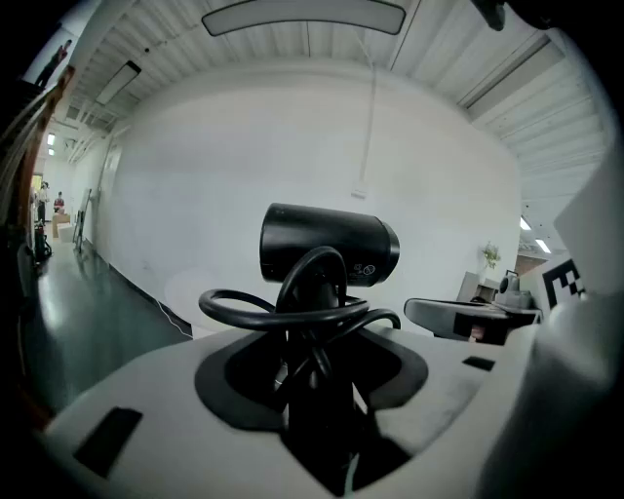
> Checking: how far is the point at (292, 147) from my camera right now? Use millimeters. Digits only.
791
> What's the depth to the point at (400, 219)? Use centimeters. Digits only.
82.6
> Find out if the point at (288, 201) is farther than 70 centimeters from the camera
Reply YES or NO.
YES
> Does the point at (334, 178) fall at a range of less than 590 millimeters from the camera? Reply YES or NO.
NO
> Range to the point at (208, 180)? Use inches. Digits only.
32.5
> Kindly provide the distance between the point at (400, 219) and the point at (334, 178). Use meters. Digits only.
0.473
